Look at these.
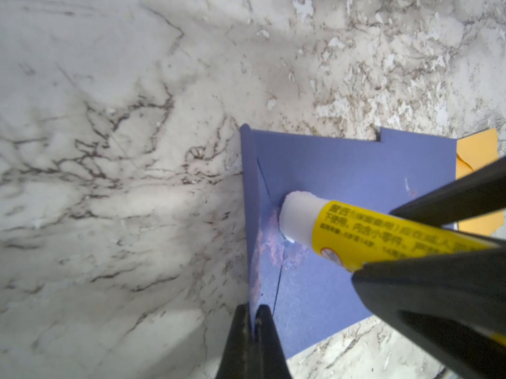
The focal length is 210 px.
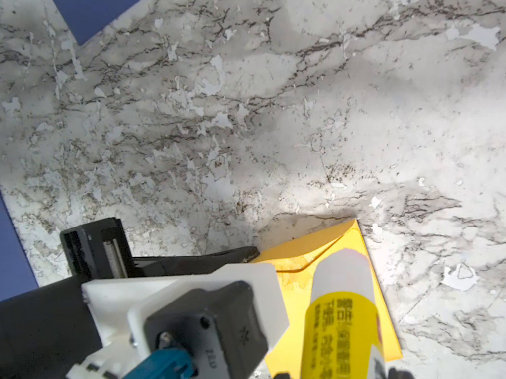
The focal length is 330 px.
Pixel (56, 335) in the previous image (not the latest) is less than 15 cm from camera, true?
yes
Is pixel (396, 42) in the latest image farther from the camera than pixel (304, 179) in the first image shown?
yes
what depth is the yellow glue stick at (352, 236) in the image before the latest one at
approx. 7.2 cm
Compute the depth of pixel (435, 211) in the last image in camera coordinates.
approx. 21.3 cm
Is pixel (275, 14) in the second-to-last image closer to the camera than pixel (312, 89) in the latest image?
yes
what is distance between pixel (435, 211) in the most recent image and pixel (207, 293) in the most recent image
approx. 17.1 cm
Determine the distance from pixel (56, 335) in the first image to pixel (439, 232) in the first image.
approx. 12.5 cm
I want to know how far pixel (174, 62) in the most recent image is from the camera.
approx. 25.7 cm
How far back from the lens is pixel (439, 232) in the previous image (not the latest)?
approx. 6.1 cm
